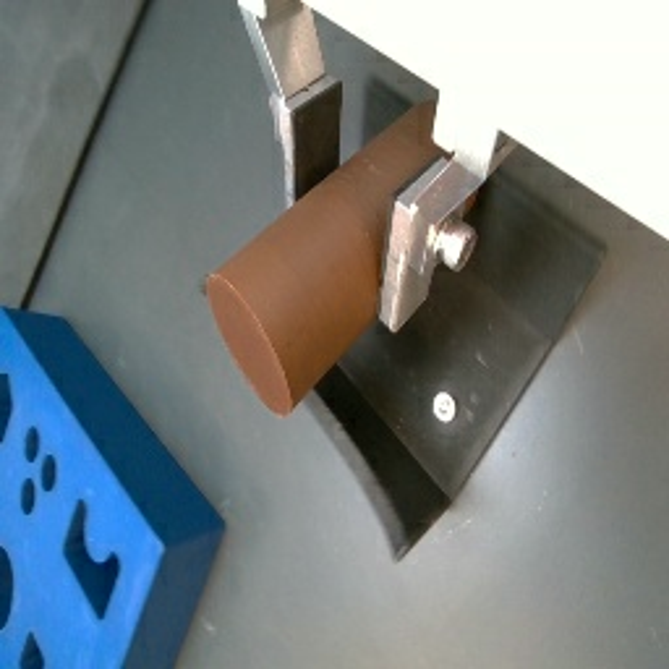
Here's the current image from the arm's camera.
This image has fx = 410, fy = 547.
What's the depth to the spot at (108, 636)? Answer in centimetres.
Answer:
About 23.2cm.
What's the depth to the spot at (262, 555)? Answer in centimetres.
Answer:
About 24.7cm.
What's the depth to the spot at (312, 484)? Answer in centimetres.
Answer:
About 23.5cm.
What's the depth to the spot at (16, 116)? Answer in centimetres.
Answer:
About 34.5cm.
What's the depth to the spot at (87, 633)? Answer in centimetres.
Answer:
About 24.0cm.
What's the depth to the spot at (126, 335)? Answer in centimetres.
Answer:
About 32.4cm.
